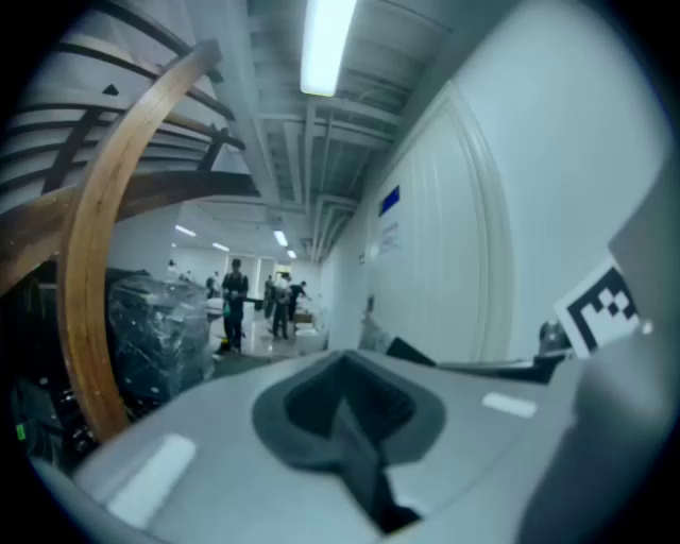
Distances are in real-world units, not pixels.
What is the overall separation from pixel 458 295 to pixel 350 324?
133.4cm

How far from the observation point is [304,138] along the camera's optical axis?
3.291 ft

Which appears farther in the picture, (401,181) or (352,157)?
(352,157)

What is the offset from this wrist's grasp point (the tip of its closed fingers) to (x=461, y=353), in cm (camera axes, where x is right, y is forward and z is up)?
(35.7, 28.1, -19.6)

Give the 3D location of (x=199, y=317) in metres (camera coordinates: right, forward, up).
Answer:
(-1.069, 0.936, -0.339)

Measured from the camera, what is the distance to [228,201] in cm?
206.4

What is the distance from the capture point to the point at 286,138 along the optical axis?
1.019 meters

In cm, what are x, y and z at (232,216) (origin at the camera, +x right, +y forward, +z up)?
(-238.2, 295.9, 121.0)

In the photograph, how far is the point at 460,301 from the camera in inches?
17.10

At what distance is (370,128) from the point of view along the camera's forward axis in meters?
1.024

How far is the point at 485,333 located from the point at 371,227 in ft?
3.565

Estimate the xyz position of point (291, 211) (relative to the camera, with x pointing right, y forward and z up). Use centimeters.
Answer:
(-77.4, 229.9, 92.0)

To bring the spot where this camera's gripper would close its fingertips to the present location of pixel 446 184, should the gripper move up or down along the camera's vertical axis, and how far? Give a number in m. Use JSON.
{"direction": "up", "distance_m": 0.399}

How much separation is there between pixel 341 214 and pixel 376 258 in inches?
52.33

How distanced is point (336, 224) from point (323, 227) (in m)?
0.392

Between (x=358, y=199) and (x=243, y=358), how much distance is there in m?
2.655

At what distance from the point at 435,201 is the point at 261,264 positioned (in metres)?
4.770

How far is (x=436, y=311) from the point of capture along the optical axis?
0.533 m

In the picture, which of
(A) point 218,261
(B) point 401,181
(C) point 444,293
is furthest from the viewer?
(A) point 218,261

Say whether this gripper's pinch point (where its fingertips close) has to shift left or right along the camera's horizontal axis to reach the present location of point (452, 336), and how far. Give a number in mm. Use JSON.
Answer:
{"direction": "right", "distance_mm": 351}

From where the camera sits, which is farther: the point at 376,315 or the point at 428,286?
the point at 376,315

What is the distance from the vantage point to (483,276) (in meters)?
0.365

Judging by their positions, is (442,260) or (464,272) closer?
(464,272)

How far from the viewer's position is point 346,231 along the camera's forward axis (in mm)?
2407

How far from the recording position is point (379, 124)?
981mm

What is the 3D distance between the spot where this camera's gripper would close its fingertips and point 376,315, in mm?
952

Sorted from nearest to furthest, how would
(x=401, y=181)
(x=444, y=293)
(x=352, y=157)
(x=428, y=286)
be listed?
(x=444, y=293), (x=428, y=286), (x=401, y=181), (x=352, y=157)
